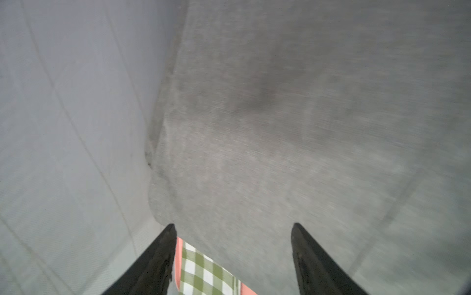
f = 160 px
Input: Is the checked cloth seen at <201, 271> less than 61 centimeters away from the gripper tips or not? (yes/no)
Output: Yes.
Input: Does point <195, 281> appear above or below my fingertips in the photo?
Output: Below.
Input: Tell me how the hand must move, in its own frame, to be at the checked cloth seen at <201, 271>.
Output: 6.8 centimeters left, 30.1 centimeters down and 13.8 centimeters forward.
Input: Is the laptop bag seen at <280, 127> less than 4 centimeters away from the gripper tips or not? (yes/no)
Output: No.
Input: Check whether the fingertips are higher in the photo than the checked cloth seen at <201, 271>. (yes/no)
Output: Yes.
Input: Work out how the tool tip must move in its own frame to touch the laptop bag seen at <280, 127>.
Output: 3.9 centimeters right, 3.7 centimeters up and 6.6 centimeters forward.
